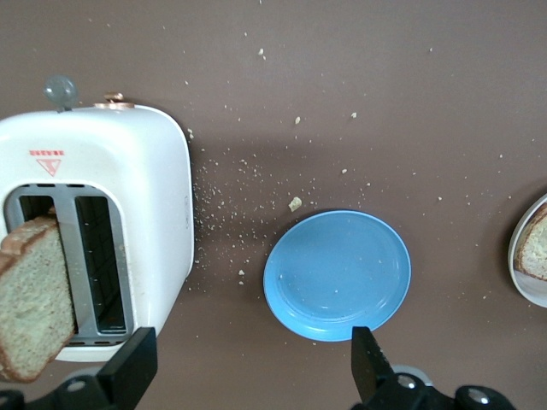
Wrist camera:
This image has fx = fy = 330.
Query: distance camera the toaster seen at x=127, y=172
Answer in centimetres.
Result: 25cm
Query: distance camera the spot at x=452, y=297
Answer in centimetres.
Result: 49cm
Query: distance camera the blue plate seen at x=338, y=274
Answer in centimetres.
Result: 46cm
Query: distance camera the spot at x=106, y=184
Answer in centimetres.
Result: 25cm
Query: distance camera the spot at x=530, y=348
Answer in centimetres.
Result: 53cm
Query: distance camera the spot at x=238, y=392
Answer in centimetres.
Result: 53cm
